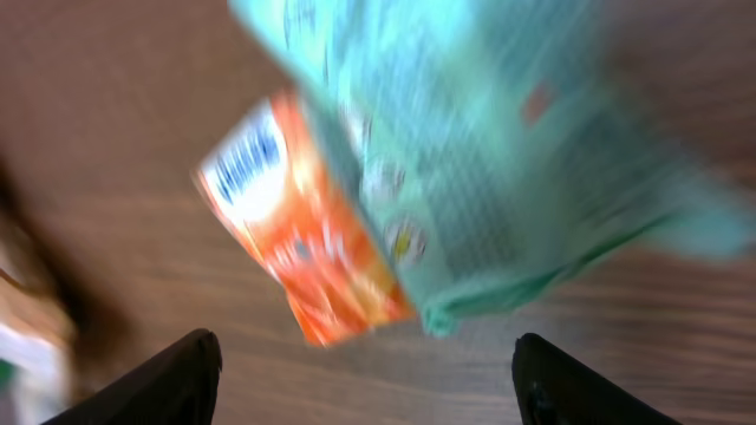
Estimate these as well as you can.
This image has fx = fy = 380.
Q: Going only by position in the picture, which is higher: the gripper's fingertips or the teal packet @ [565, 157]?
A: the teal packet @ [565, 157]
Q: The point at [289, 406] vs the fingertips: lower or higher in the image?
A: lower
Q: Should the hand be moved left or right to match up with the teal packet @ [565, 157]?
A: right
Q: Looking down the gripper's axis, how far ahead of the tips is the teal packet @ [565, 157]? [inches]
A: 1.2 in
